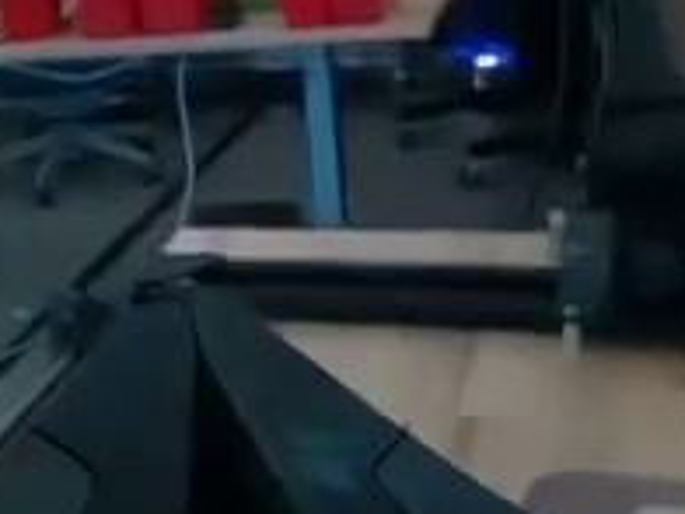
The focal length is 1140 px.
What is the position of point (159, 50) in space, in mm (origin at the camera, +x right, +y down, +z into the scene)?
(-397, -446, 2412)

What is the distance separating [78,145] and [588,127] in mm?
3643

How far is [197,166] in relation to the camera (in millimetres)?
4161

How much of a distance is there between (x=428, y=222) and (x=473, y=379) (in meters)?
2.514

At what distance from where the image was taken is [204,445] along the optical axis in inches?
3.47

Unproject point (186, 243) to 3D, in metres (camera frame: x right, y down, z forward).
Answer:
(-0.145, -0.013, 1.045)

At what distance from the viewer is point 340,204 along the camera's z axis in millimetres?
3013

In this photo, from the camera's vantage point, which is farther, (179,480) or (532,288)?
(532,288)

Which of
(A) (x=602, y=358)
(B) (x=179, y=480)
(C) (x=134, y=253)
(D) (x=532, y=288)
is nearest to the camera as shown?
(B) (x=179, y=480)

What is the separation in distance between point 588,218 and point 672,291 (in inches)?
2.78

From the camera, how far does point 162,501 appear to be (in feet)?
0.220

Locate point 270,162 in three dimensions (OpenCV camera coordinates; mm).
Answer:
(-272, -348, 4193)

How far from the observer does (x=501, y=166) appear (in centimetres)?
369.4

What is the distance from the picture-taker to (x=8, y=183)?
434.0 centimetres

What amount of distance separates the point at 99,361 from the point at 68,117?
14.727 ft

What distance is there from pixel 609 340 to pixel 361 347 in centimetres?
16.7

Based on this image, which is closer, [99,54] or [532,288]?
[532,288]

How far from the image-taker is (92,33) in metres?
2.508

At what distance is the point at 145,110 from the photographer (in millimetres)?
4410

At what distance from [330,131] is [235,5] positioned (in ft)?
1.332

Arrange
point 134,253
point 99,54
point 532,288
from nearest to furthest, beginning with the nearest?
point 532,288
point 99,54
point 134,253

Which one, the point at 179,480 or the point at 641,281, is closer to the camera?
the point at 179,480

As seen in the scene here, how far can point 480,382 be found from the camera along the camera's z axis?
31.14 inches
